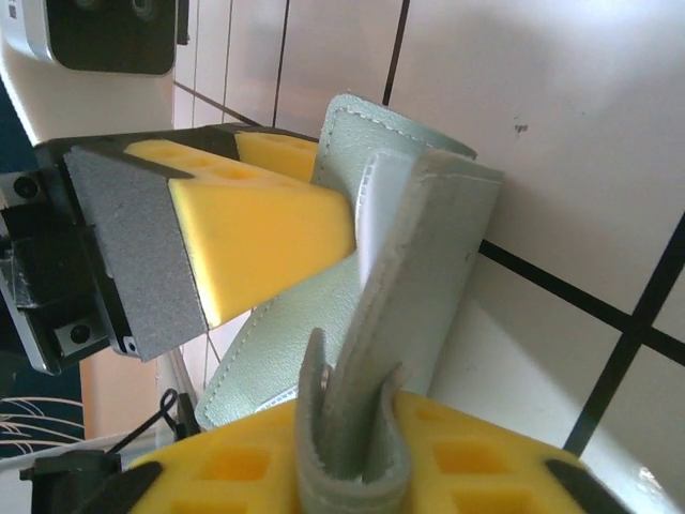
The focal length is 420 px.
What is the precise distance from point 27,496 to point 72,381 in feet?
1.168

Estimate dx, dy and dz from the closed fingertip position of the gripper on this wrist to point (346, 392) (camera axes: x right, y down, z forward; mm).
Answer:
(-1, -11, -18)

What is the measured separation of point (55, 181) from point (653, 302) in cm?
14.9

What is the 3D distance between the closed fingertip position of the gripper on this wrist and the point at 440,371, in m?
0.048

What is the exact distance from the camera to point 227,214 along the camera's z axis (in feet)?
0.289

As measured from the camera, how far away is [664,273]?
0.259 ft

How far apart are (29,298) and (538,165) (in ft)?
0.448

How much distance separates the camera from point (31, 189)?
122mm

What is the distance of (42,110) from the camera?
0.128m

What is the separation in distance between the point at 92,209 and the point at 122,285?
0.021 meters

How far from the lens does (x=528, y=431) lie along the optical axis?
0.106 meters

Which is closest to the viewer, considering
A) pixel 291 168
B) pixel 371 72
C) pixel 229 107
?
pixel 291 168

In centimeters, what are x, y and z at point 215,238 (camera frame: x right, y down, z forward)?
(-2.6, -0.5, 8.8)

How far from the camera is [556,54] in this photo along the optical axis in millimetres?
95

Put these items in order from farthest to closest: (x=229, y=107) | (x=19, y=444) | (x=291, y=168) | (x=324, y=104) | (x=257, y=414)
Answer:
(x=19, y=444) → (x=229, y=107) → (x=324, y=104) → (x=291, y=168) → (x=257, y=414)

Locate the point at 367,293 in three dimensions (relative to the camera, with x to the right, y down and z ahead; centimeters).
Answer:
(0.5, 0.6, 7.6)

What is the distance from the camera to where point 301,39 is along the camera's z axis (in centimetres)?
20.0

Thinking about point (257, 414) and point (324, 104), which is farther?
point (324, 104)

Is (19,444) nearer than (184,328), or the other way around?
(184,328)

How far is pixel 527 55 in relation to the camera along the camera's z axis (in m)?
0.101

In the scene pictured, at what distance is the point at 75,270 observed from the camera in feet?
0.397

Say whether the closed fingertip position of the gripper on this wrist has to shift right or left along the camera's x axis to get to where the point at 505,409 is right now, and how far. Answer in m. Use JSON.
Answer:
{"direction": "right", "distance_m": 0.041}

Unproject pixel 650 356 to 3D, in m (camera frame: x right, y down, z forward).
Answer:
(0.060, 0.018, 0.082)

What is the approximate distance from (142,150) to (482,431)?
0.104 meters

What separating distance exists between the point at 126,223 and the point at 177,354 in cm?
46.9

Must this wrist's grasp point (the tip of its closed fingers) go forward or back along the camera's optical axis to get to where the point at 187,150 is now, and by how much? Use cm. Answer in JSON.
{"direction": "forward", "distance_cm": 2.3}

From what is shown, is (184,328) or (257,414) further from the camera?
(184,328)
